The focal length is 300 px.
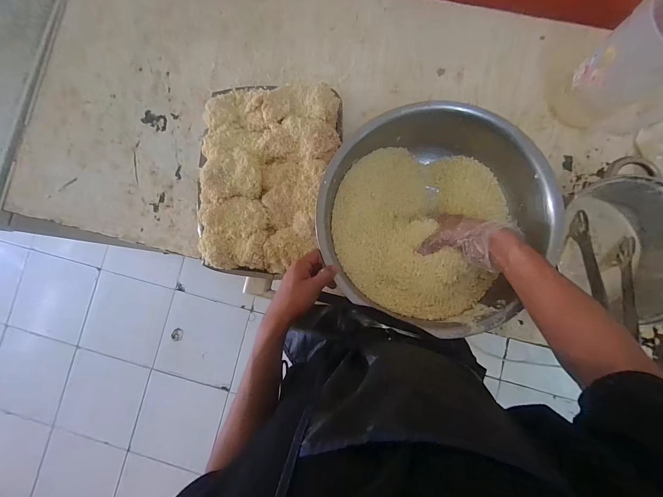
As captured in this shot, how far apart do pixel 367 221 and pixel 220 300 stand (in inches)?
46.15

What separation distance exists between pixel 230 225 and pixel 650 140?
0.825 meters

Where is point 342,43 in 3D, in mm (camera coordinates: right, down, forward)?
(24, -448, 656)

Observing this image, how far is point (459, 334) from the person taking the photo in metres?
0.465

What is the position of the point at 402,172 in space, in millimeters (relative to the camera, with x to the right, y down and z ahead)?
(141, -150, 594)

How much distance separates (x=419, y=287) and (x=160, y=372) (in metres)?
1.535

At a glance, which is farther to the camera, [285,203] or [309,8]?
[309,8]

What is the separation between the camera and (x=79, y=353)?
5.203ft

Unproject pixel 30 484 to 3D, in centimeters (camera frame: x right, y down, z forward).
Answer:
(-160.0, 125.8, 159.9)

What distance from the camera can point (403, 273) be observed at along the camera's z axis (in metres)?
0.520

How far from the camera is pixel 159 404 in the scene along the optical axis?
153.5cm

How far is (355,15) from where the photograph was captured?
2.176 feet

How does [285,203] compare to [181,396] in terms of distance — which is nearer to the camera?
[285,203]

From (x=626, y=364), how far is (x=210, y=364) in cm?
160.4

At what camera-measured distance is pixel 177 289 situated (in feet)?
5.055

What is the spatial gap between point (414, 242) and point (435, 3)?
539 millimetres

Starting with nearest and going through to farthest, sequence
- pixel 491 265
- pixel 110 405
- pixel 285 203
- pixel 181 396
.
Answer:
pixel 491 265, pixel 285 203, pixel 181 396, pixel 110 405

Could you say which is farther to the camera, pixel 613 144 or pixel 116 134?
pixel 116 134

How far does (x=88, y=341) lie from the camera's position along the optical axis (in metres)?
1.589

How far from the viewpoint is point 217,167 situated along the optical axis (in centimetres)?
57.9

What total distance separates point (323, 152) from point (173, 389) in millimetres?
1554

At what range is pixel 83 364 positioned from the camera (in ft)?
5.236

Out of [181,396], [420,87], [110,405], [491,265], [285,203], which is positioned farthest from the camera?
[110,405]
